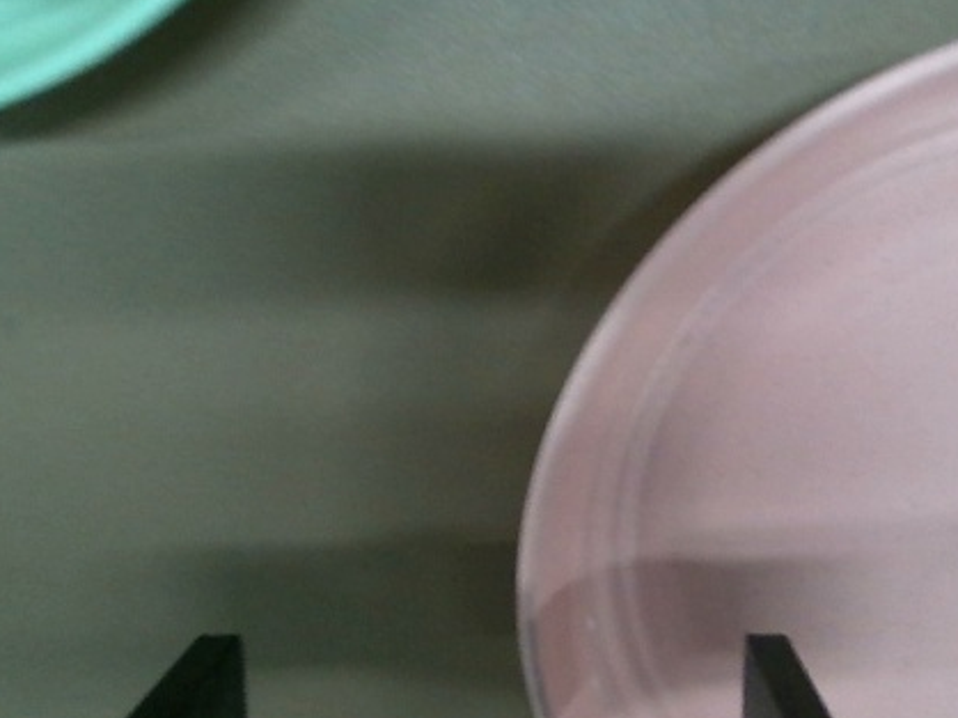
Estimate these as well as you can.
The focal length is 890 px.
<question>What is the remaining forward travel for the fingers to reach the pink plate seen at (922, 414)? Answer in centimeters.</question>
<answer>1 cm.</answer>
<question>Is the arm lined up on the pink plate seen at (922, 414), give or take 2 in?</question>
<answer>Nope.</answer>
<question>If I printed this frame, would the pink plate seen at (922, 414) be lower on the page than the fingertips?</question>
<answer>Nope.</answer>
